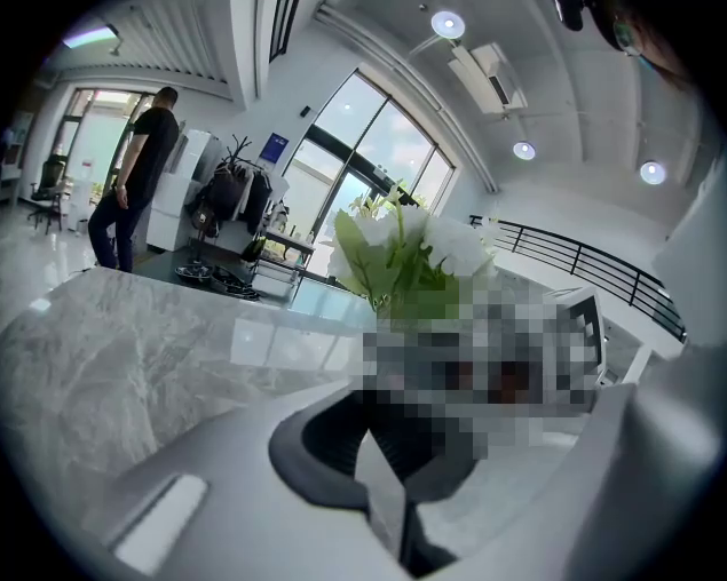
As for the spot at [253, 244] and the spot at [301, 198], the farther away is the spot at [301, 198].
Between the spot at [240, 244] and the spot at [278, 335], the greater distance from the camera belongs to the spot at [240, 244].
The camera is separated from the spot at [258, 276] by 8 feet.
Seen from the camera, of the spot at [208, 269] and the spot at [237, 324] the further one is the spot at [208, 269].
The 3D distance between the spot at [208, 269] and the spot at [237, 324] comes to 6 feet.
